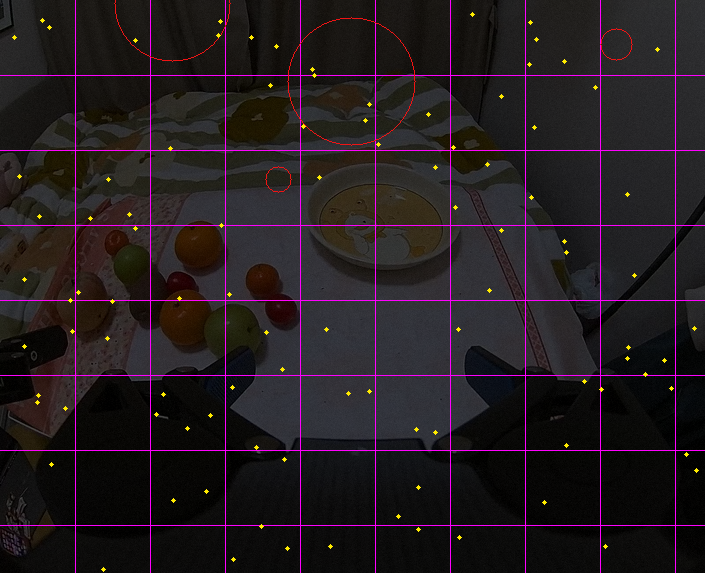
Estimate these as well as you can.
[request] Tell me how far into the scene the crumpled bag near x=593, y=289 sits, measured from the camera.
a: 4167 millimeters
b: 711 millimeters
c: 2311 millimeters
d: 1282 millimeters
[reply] b
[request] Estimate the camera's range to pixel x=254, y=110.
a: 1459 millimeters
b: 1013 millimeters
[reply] b
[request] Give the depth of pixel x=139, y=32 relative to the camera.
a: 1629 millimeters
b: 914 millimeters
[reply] b
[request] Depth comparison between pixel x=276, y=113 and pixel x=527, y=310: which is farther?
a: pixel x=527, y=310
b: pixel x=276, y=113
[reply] b
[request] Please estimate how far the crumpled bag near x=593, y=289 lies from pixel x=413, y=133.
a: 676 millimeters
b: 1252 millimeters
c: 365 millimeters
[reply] a
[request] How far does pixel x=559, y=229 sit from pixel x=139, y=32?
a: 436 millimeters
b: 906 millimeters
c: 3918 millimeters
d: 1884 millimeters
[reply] d
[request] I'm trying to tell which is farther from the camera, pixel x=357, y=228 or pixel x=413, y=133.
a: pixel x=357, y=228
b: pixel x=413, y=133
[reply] b
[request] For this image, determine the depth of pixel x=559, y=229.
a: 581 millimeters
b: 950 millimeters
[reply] b
